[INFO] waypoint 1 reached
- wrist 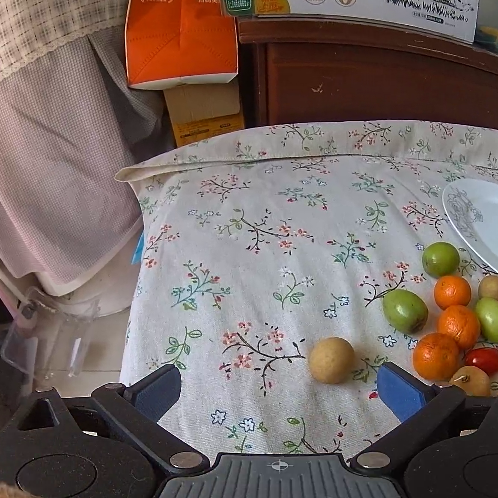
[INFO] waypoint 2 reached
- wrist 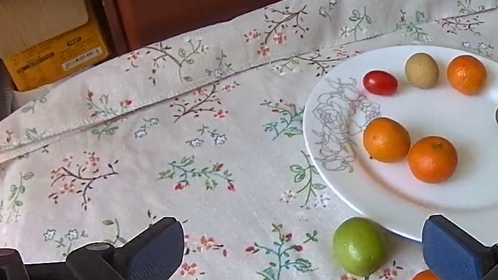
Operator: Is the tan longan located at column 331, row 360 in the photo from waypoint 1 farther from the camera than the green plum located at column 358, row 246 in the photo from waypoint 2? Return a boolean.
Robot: false
